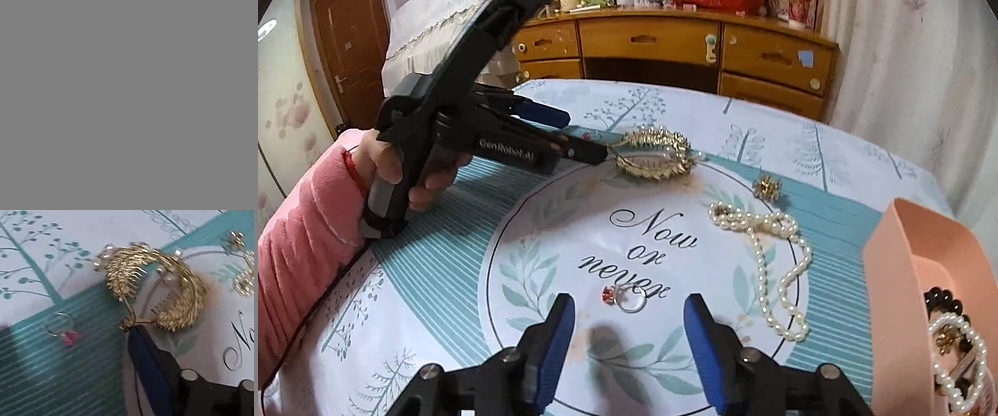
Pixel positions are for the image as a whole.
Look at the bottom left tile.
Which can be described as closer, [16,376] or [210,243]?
[16,376]

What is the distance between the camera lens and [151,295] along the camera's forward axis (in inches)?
6.03

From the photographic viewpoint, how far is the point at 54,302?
13.5cm

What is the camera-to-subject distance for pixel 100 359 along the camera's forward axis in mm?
126

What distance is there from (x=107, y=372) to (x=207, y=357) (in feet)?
0.216

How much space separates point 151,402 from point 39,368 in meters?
0.063

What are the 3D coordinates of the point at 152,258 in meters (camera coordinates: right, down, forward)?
(0.020, -0.040, 0.167)

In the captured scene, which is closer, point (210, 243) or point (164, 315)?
point (164, 315)

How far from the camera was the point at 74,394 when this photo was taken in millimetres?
114

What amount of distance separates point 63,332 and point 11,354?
3.3 cm

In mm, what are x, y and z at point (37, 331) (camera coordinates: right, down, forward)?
(-51, 12, 124)

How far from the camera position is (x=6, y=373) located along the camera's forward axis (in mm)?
108

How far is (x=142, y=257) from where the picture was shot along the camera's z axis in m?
0.164

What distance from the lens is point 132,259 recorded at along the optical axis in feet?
0.529

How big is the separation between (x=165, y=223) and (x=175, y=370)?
15.0cm

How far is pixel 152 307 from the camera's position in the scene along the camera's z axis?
0.487 feet

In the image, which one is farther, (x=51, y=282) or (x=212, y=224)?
(x=212, y=224)
